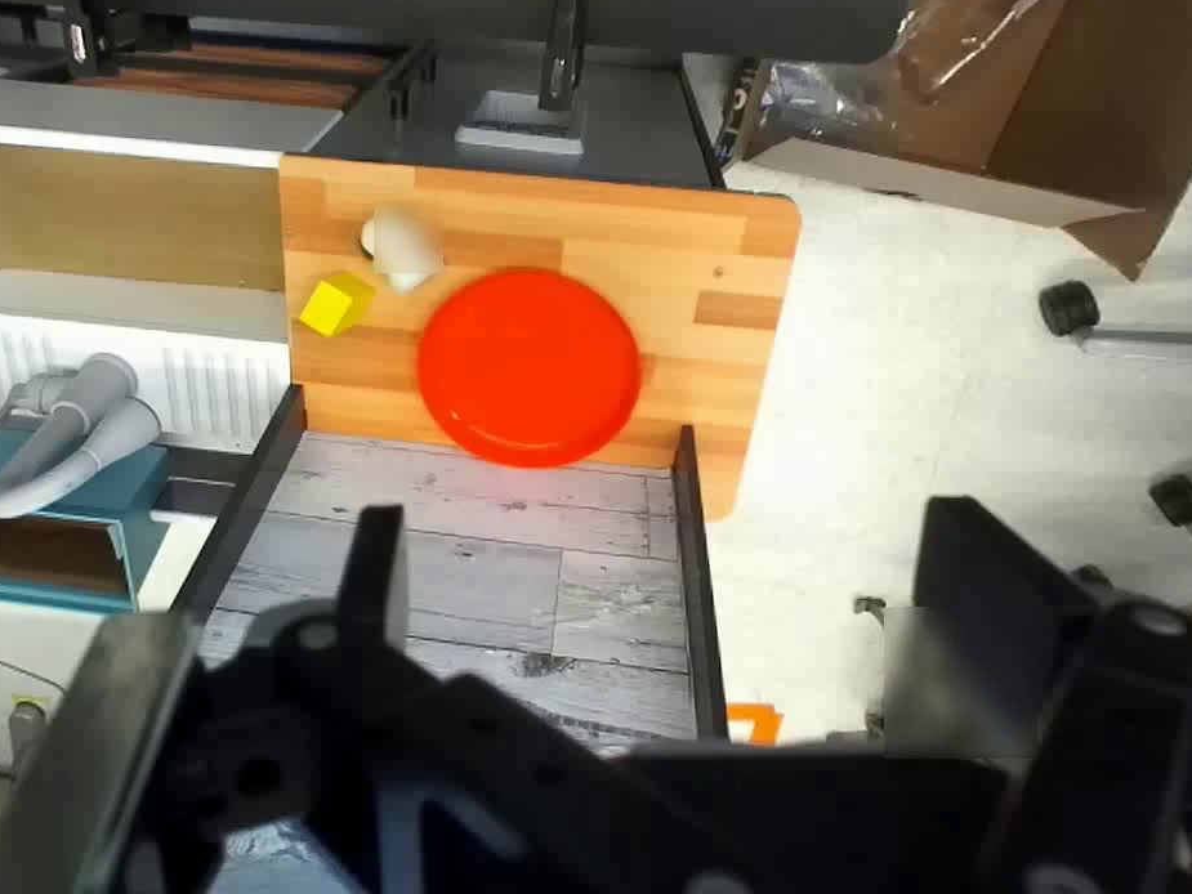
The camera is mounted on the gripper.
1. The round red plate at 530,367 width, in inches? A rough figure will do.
about 7 in
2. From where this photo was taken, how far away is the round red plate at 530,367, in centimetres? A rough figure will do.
about 77 cm
